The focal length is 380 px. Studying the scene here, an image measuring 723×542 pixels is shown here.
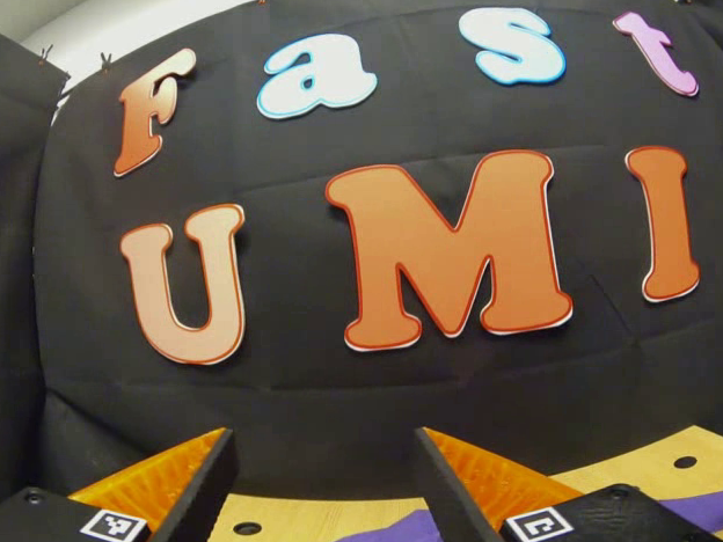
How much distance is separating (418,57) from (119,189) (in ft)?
2.703

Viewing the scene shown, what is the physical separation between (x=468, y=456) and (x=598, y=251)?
0.611 metres

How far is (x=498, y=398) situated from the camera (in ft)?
2.010

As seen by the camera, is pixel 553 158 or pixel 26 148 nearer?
pixel 553 158

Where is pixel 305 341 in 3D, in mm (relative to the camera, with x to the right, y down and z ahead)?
(-105, 151, 684)

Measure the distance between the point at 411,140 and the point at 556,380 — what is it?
0.566m

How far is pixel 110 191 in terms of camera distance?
0.820 metres

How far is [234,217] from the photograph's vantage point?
0.702m

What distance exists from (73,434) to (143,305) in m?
0.558

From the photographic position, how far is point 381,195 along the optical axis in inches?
25.48

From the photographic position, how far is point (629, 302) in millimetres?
560

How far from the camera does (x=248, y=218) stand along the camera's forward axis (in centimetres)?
71.3

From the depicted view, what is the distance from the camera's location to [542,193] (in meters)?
0.590

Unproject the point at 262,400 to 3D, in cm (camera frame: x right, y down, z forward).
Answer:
(-20.0, 30.5, 70.5)

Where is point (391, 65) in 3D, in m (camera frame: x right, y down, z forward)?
(0.073, -0.484, 0.662)

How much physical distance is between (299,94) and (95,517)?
82.4 cm

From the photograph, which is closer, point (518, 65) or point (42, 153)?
point (518, 65)

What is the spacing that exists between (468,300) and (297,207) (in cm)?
37.0

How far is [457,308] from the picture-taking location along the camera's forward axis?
617 mm

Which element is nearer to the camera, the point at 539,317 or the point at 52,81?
the point at 539,317

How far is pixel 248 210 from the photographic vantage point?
0.714 m
